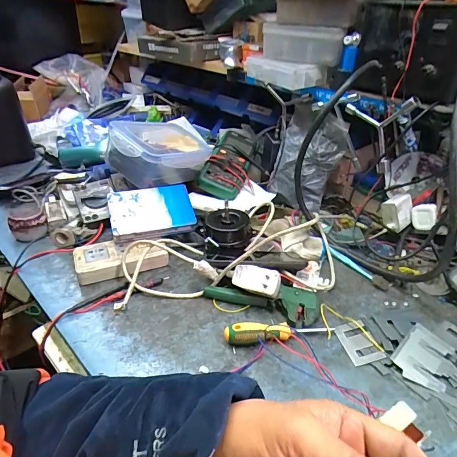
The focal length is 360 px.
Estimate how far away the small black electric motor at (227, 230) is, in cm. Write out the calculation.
Edges: (205, 227), (251, 227)
Real size across the line of sight ≈ 8.4 cm
Apparent size = 251 − 205 = 46 px
Distance = focal length × real size ÷ apparent size = 360 × 8.4 ÷ 46 = 65.7 cm
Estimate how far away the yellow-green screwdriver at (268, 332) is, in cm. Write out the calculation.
Edges: (223, 331), (326, 331)
Real size across the line of sight ≈ 14.1 cm
Apparent size = 326 − 223 = 103 px
Distance = focal length × real size ÷ apparent size = 360 × 14.1 ÷ 103 = 49.3 cm
